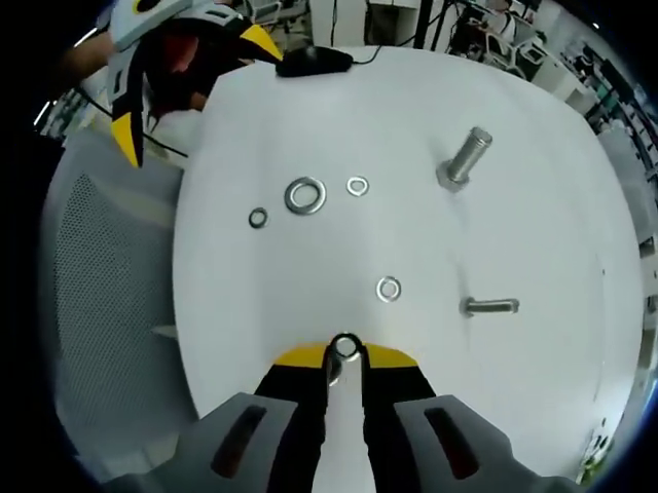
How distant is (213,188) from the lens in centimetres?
19.1

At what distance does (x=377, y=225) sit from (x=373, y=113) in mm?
137

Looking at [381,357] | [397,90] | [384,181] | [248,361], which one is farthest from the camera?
[397,90]

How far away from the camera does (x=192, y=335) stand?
0.510 ft

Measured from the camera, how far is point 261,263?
169mm

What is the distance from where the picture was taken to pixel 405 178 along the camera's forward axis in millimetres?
183

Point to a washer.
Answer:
[344, 349]

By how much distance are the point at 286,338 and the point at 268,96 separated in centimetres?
28.5

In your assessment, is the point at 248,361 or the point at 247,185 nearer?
the point at 248,361

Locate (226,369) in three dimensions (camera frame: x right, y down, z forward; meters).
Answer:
(-0.094, 0.101, 0.148)

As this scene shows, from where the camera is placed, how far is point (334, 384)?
5.63 inches

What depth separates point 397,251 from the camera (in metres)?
0.167

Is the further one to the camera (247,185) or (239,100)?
(239,100)

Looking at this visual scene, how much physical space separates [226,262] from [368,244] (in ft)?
0.395

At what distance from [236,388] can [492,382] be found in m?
0.226

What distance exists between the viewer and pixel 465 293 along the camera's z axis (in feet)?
0.509

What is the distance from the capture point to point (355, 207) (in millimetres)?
177

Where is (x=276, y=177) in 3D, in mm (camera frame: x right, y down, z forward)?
(-57, -68, 189)
